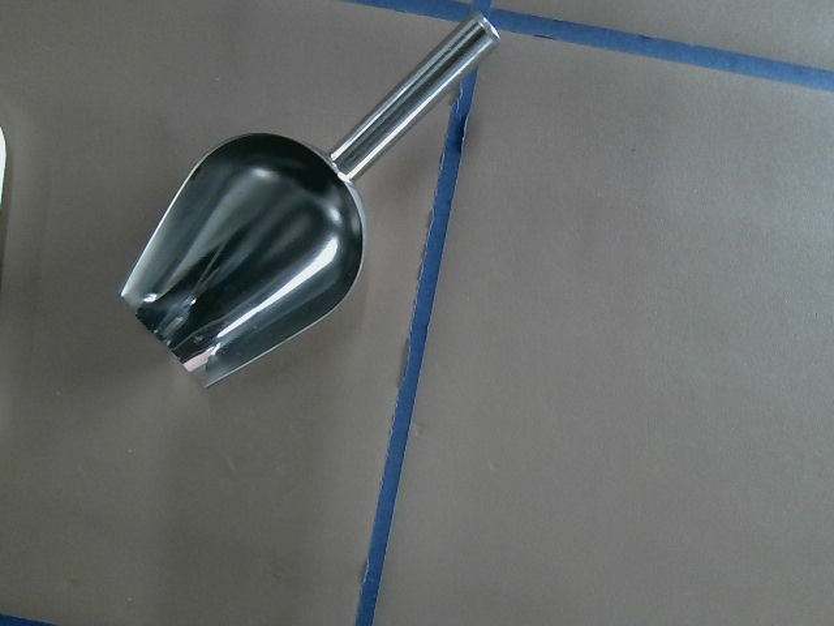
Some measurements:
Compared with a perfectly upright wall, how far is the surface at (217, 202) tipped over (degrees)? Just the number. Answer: 78
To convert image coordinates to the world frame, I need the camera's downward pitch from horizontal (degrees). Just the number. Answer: 83
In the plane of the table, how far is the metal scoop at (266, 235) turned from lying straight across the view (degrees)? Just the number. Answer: 43
